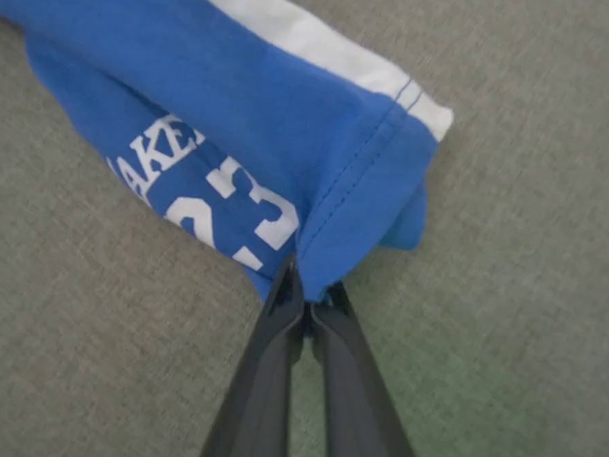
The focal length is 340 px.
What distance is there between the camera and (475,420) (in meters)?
0.105

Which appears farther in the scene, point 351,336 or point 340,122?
point 340,122

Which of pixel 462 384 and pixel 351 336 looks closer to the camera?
pixel 351 336

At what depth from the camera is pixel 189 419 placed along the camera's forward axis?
0.333ft

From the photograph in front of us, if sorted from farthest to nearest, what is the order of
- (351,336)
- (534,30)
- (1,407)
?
(534,30) → (1,407) → (351,336)

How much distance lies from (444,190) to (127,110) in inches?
4.46

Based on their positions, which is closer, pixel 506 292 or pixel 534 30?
pixel 506 292

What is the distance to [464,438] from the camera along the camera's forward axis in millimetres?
104

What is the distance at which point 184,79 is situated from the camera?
0.361ft

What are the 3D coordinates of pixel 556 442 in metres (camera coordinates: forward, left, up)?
(0.105, -0.079, -0.068)

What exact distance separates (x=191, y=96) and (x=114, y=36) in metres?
0.037

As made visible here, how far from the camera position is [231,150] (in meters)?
0.108

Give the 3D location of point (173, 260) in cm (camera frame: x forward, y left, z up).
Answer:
(11.0, 4.2, -1.0)

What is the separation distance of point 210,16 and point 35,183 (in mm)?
83

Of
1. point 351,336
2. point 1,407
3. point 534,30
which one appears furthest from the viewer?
point 534,30

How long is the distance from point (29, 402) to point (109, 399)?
0.078 feet

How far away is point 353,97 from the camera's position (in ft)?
0.340

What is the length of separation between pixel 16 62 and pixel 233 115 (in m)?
0.088

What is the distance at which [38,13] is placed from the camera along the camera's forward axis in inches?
4.53

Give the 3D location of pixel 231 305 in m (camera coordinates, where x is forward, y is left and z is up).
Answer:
(0.108, 0.023, -0.024)

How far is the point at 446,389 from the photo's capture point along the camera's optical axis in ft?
0.349

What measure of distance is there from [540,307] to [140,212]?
13.8 cm

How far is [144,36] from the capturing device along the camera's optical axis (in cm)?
11.3
